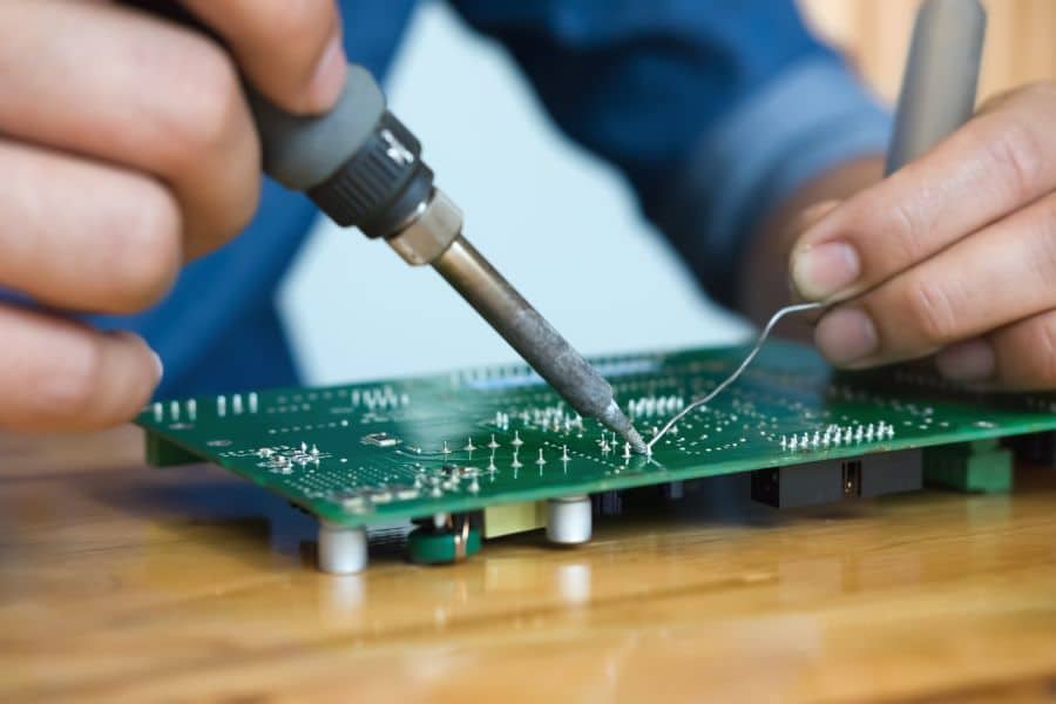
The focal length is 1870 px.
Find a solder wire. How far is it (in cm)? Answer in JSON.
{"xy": [737, 370], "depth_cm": 38.1}
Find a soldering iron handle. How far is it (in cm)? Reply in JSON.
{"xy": [347, 157], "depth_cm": 28.7}
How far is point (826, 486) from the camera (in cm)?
32.4
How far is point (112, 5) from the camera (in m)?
0.265
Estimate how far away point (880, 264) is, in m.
0.353
